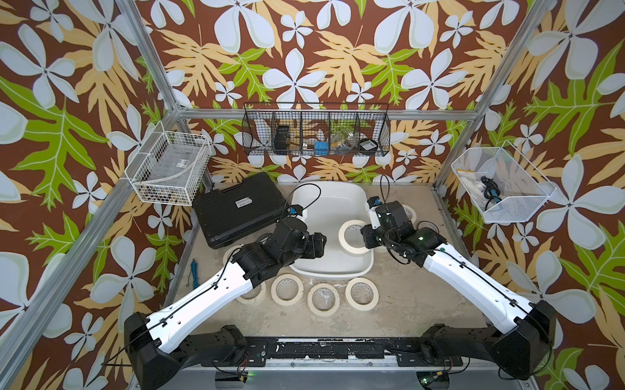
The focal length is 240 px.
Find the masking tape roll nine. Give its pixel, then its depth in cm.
(324, 313), 80.4 cm
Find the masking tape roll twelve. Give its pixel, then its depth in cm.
(362, 294), 88.0 cm
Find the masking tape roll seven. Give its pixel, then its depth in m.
(295, 300), 0.831 m
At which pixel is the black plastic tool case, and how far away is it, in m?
(234, 212), 1.031 m
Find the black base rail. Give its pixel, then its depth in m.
(423, 350), 0.667 m
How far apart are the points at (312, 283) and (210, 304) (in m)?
0.52
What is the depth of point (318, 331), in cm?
80.2
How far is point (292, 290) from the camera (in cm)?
88.7
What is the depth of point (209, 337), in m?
0.57
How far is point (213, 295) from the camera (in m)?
0.45
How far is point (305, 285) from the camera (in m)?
0.90
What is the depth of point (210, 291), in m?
0.45
